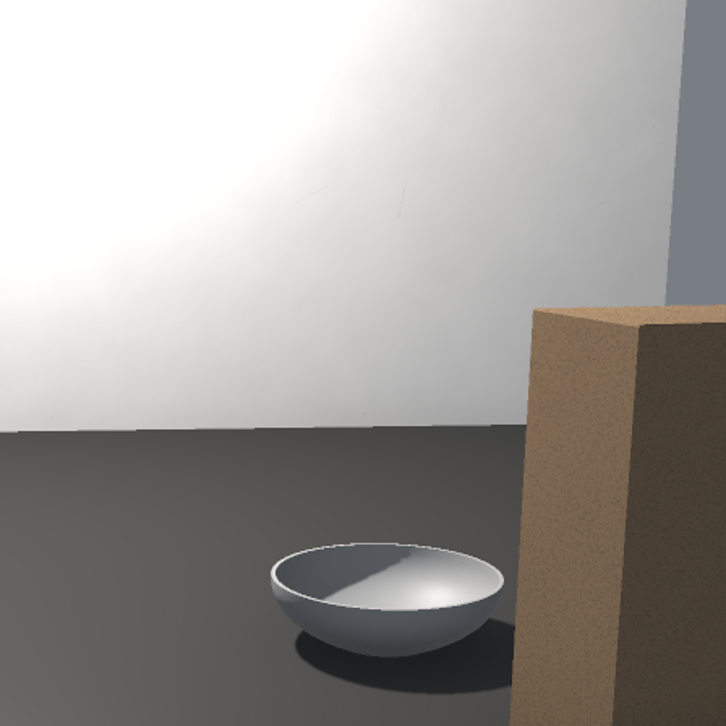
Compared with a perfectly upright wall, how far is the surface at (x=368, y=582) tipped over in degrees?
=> 44
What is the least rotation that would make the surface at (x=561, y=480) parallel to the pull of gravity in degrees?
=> 0
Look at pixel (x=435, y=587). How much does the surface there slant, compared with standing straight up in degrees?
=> 44
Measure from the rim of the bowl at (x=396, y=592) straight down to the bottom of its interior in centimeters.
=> 3.3
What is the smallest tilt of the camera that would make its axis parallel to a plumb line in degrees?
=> 82
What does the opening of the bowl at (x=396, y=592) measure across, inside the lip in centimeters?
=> 11.6
